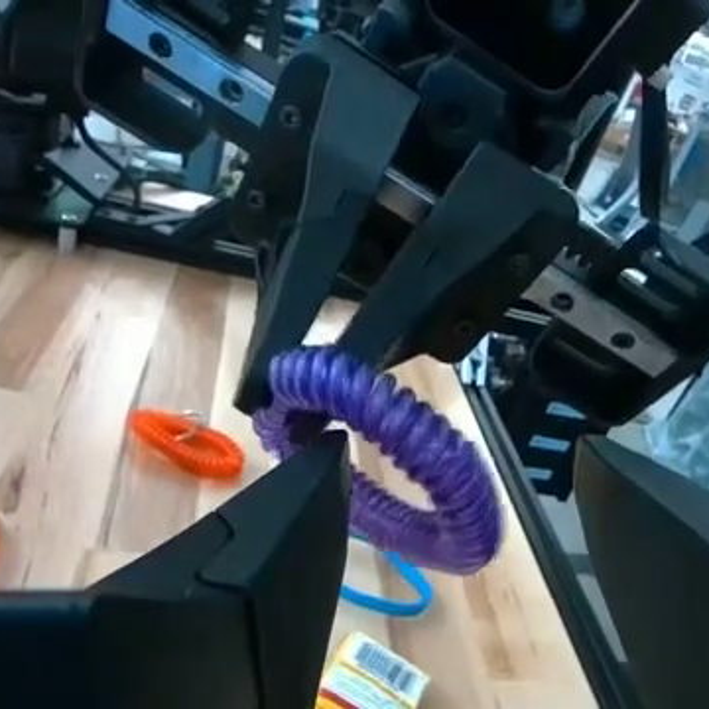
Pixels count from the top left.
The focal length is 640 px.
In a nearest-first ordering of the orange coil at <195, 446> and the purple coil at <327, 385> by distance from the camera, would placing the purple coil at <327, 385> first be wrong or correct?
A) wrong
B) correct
B
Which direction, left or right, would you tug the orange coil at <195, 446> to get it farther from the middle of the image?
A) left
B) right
A
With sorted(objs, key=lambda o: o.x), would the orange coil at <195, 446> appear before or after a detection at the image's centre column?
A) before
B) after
A
